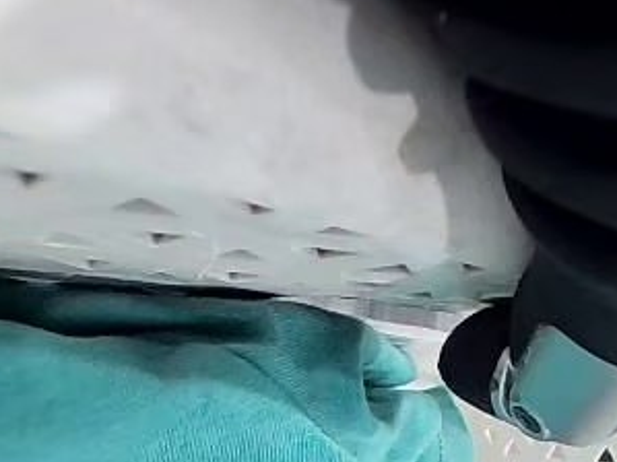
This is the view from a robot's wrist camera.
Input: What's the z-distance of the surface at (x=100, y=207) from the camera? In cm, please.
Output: 7 cm
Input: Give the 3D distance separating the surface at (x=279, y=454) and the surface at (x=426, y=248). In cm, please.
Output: 4 cm
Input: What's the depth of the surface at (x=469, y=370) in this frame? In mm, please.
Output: 107 mm
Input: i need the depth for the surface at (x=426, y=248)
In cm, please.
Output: 8 cm
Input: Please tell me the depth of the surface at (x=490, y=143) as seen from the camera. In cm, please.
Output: 6 cm
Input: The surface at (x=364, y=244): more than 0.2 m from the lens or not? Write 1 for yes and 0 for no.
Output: 0
